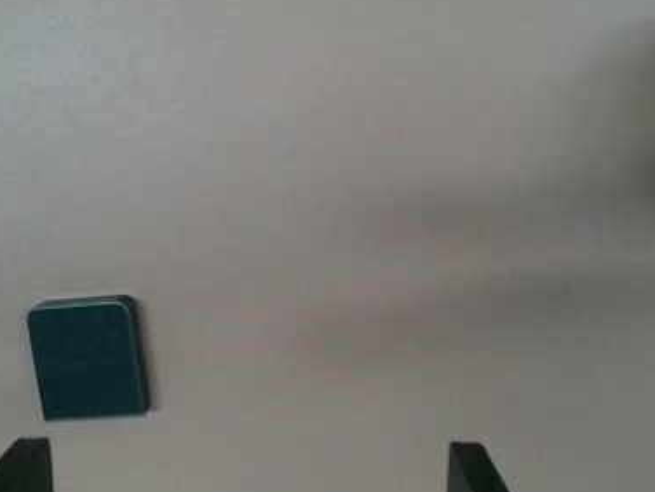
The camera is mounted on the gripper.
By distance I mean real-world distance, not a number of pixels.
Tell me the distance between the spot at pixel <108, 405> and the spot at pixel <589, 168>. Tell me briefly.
358 mm
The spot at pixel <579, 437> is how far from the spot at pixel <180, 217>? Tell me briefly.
~313 mm
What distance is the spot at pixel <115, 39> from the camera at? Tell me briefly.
Estimated at 426 mm.
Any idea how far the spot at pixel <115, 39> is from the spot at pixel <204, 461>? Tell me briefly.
approx 298 mm
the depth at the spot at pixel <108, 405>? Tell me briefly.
Looks like 462 mm.
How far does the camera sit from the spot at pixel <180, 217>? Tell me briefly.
Approximately 450 mm.
